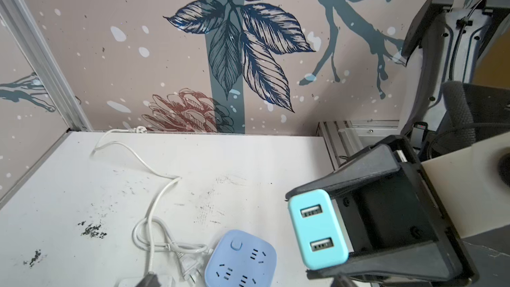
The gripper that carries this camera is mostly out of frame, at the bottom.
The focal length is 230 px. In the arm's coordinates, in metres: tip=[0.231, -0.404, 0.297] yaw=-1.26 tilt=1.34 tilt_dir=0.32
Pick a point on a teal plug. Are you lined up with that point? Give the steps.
Teal plug: pixel (318, 228)
Going straight down, the gripper lands: below the image
Gap right in the image ≈ 0.044 m
Gap up in the image ≈ 0.034 m
Image right, in the arm's axes = (cos(yaw), sin(yaw)) = (cos(-1.26), sin(-1.26)) = (0.306, -0.952)
Image up, in the arm's axes = (-sin(yaw), cos(yaw)) = (0.952, 0.306)
Move = gap right · image right + gap up · image up = 0.044 · (0.306, -0.952) + 0.034 · (0.952, 0.306) = (0.046, -0.031) m
Goal = tip + move = (0.231, -0.404) + (0.046, -0.031) = (0.277, -0.435) m
Distance to move = √(0.046² + (-0.031)²) = 0.055 m
Lined up (within 0.02 m)? 0.055 ≥ 0.02, so no
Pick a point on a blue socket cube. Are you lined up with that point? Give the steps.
Blue socket cube: pixel (240, 270)
Going straight down, the gripper lands: below the image
Gap right in the image ≈ -0.013 m
Gap up in the image ≈ 0.116 m
Image right, in the arm's axes = (cos(yaw), sin(yaw)) = (cos(-1.26), sin(-1.26)) = (0.306, -0.952)
Image up, in the arm's axes = (-sin(yaw), cos(yaw)) = (0.952, 0.306)
Move = gap right · image right + gap up · image up = -0.013 · (0.306, -0.952) + 0.116 · (0.952, 0.306) = (0.106, 0.048) m
Goal = tip + move = (0.231, -0.404) + (0.106, 0.048) = (0.337, -0.356) m
Distance to move = √(0.106² + 0.048²) = 0.116 m
Lined up (within 0.02 m)? 0.116 ≥ 0.02, so no
